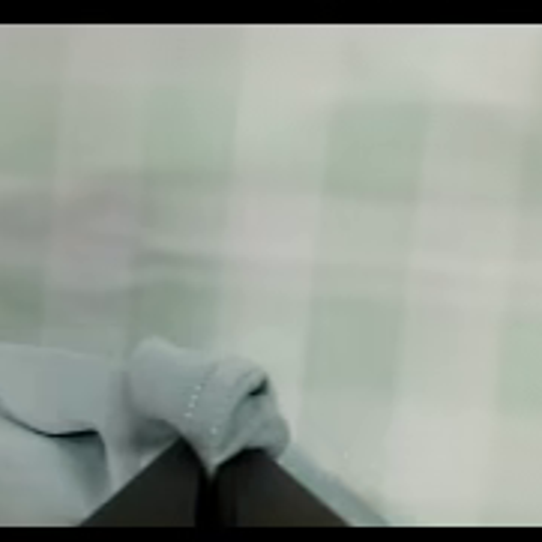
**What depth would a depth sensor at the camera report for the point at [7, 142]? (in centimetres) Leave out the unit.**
30.5

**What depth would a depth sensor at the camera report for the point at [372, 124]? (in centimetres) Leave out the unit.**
29.7

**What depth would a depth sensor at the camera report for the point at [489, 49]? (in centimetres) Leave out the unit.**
29.4

